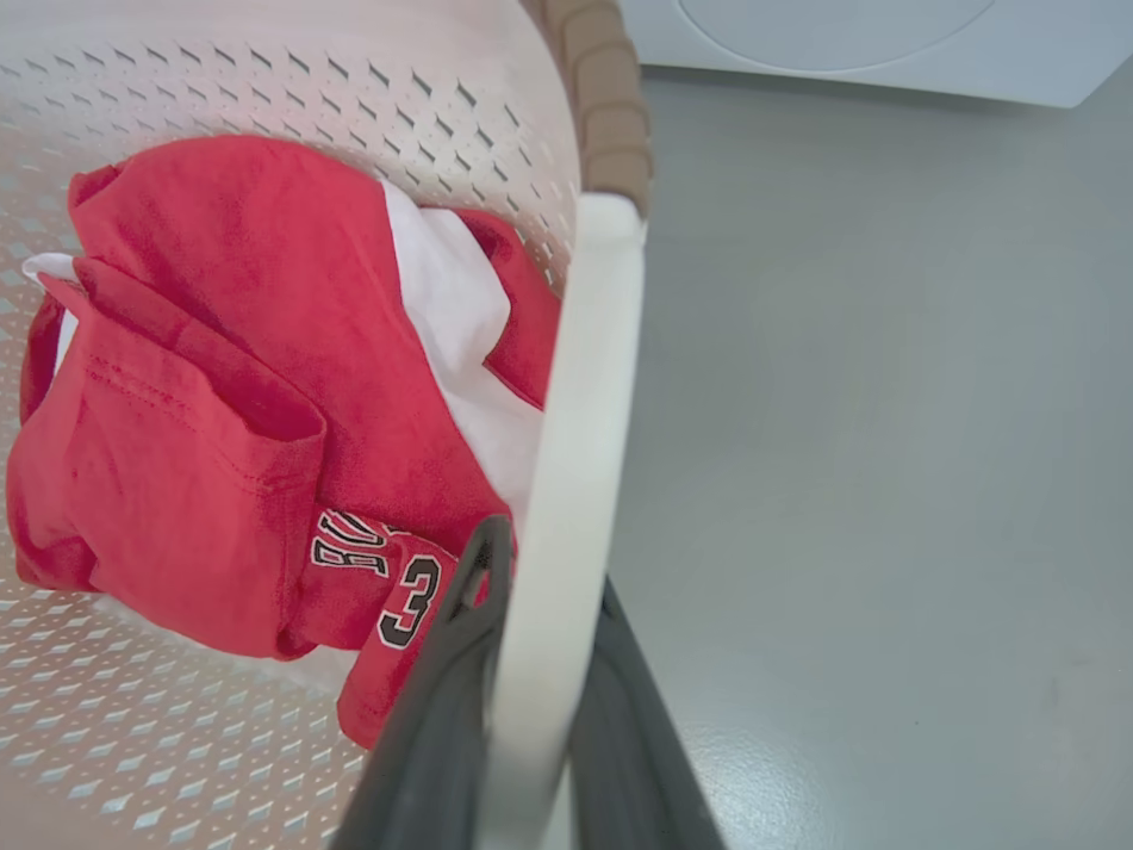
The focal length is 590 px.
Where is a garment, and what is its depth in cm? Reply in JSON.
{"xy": [250, 490], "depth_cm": 16.4}
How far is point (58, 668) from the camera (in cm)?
21.2
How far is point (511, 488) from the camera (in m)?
0.17
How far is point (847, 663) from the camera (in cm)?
20.7
